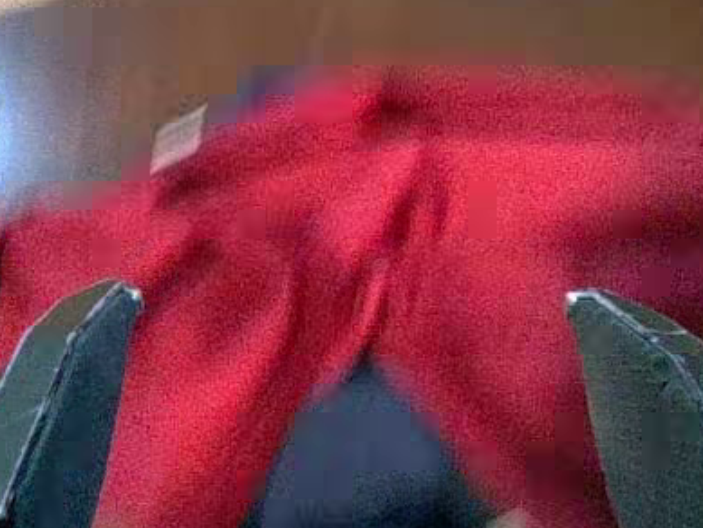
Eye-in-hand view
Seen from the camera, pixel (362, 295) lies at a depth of 0.301 metres.
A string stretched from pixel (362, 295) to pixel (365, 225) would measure 0.028 metres.
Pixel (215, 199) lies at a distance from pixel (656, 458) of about 0.257 metres.
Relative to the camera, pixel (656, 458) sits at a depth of 0.090 metres.
